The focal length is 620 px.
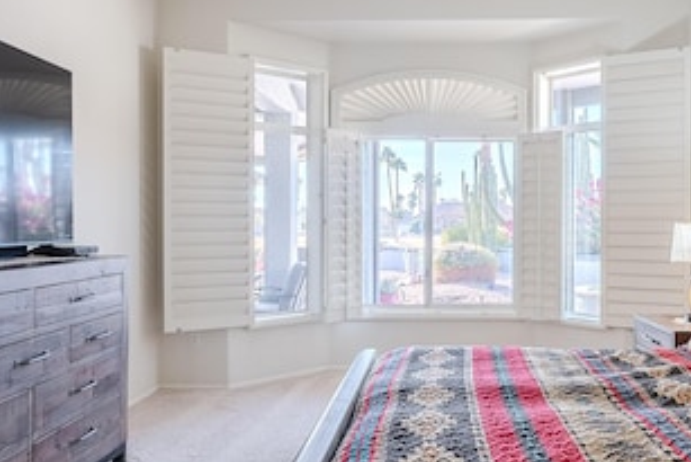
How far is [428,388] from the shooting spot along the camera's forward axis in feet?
6.47

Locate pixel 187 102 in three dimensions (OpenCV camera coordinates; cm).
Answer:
(-100, -85, 431)

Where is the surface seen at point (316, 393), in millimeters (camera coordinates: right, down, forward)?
(-162, 1093, 4242)

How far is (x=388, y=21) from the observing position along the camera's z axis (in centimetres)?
429

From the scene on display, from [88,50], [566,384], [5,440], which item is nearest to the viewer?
[566,384]

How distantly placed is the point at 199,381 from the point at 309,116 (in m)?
2.09

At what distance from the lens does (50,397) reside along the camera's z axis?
2.63 metres

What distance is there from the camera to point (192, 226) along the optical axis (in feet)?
14.2

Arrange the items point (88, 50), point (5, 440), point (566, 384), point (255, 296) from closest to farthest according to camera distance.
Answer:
point (566, 384) → point (5, 440) → point (88, 50) → point (255, 296)

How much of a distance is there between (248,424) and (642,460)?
2727mm

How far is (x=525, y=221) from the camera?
15.0 feet

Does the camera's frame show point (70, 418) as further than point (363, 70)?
No

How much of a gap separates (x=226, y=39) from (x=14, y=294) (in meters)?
2.55

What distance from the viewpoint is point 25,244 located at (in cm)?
290

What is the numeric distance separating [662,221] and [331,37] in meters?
2.75

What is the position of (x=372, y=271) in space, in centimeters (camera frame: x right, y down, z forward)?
(26, 33, 505)

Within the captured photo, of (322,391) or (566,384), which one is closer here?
(566,384)

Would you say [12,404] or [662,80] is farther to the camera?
[662,80]

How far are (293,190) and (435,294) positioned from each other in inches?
54.8

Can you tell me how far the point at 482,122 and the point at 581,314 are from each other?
168 centimetres

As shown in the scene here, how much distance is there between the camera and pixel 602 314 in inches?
160

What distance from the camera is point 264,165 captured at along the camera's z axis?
4757 mm

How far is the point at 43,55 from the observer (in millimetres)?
3414
